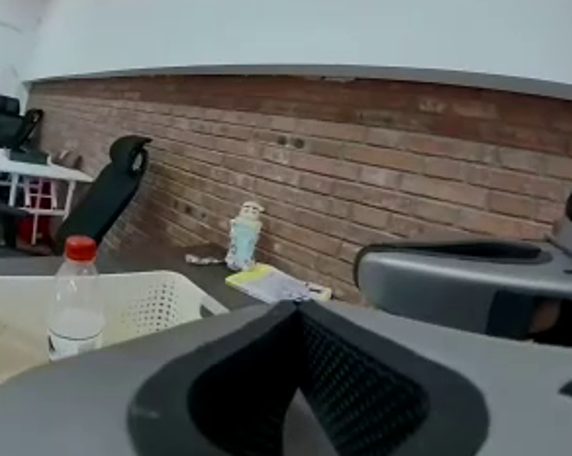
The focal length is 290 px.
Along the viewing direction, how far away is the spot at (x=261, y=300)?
32 inches
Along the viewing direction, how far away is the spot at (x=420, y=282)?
5 inches
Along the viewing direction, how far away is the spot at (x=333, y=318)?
4 inches
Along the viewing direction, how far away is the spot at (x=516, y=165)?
25 inches
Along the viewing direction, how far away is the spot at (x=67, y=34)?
77 inches
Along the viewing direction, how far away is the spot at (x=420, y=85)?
29 inches
